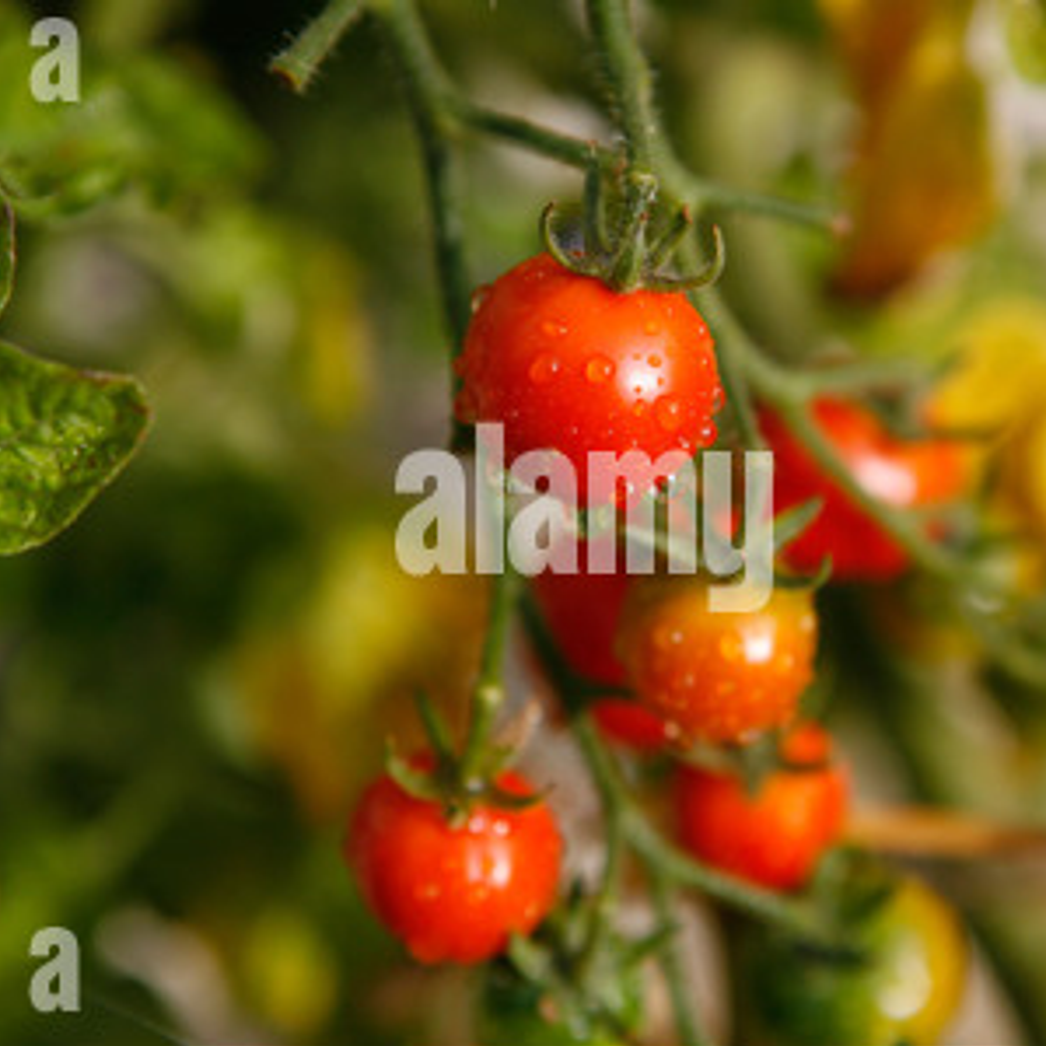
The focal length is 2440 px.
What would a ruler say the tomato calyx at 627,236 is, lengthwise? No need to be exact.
2cm
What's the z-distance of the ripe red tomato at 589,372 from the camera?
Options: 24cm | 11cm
24cm
